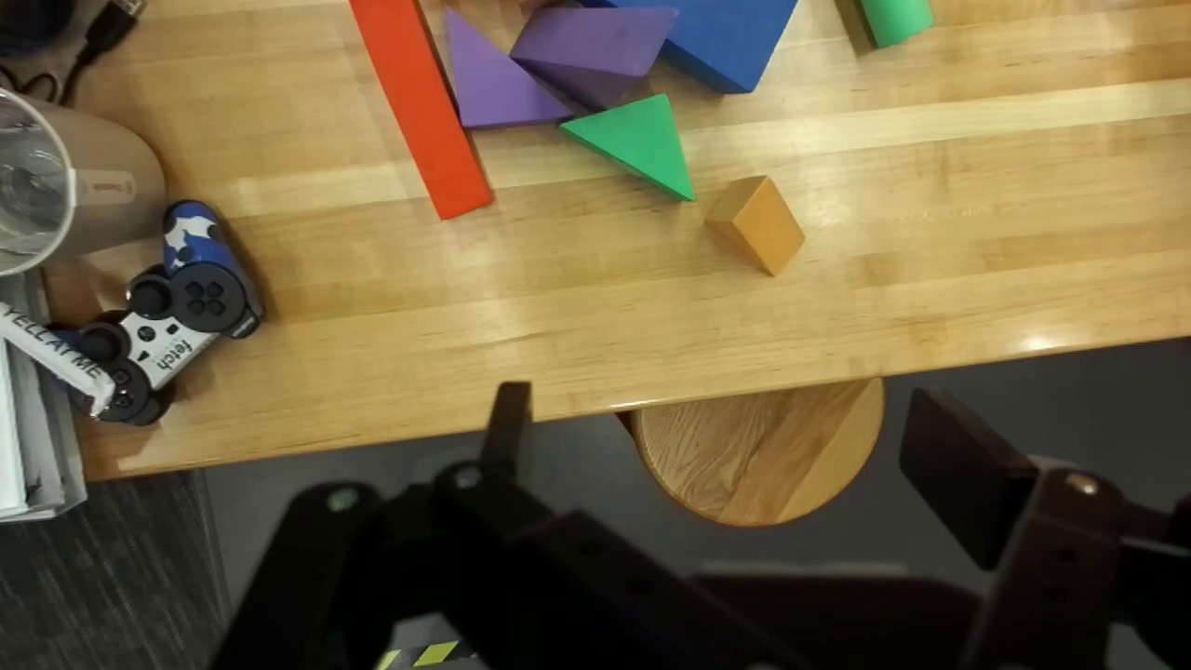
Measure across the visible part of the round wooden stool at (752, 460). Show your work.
Physical size ≈ 30.3 cm
Opposite edges: (650, 474), (875, 444)
Size in the image = √((875 − 650)² + (474 − 444)²) = 227 px
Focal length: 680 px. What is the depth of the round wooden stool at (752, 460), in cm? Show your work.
Depth = focal length × physical size / size in the image = 680 × 30.3 / 227 = 90.8 cm
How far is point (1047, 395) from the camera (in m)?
1.692
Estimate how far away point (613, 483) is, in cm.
159.2
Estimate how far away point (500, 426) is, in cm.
13.4
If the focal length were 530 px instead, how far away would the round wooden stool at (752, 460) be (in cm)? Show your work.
Depth = focal length × physical size / size in the image = 530 × 30.3 / 227 = 70.7 cm
